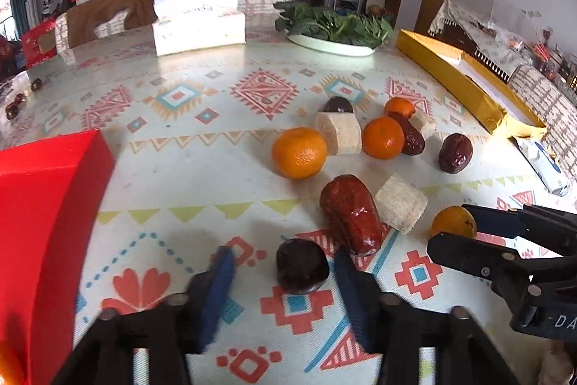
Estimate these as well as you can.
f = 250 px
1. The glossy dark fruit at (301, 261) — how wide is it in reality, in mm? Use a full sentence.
A grasp on the glossy dark fruit at (301, 261) requires a jaw opening of about 25 mm.
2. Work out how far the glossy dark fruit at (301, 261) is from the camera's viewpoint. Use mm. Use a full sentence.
The glossy dark fruit at (301, 261) appears at a camera distance of 110 mm.
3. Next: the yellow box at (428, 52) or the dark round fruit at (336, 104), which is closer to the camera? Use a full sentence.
Between the dark round fruit at (336, 104) and the yellow box at (428, 52), the nearer to the camera turns out to be the dark round fruit.
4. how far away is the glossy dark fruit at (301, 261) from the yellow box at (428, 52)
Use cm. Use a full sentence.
The real-world distance between the yellow box at (428, 52) and the glossy dark fruit at (301, 261) is approximately 44.5 cm.
